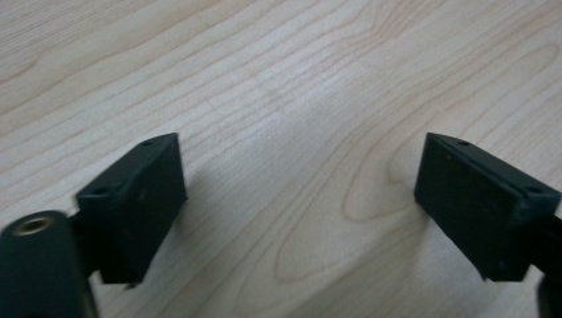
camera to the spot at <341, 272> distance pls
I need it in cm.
9.3 cm

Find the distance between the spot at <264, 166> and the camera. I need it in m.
0.106 m

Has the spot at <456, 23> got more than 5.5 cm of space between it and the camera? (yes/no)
yes

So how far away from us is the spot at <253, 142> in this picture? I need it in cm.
11.0 cm

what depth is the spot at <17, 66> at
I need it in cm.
12.1 cm

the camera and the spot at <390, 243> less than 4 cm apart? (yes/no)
no

